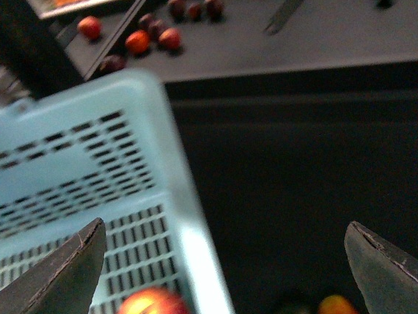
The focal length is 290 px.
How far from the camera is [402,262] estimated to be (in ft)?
0.252

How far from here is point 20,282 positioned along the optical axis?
0.212ft

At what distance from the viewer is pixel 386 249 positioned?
8.2 cm

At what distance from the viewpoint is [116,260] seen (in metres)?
0.367

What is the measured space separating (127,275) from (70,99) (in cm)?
21.7

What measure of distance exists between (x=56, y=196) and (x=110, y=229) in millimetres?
82

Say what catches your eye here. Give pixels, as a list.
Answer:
- basket (178, 198)

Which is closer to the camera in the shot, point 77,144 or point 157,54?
point 77,144

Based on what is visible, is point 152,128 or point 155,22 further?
point 155,22

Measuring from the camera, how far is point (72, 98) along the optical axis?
26.2cm

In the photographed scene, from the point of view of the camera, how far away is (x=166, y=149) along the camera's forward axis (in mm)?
231

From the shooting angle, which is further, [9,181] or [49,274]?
[9,181]

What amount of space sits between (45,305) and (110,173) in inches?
11.30

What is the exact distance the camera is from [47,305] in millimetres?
65

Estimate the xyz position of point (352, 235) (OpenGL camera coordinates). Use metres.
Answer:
(0.047, -0.026, -0.096)

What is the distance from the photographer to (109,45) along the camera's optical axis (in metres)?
1.141

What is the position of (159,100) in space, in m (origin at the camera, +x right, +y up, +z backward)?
(-0.045, 0.050, -0.260)

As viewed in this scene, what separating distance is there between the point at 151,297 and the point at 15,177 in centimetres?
19.1
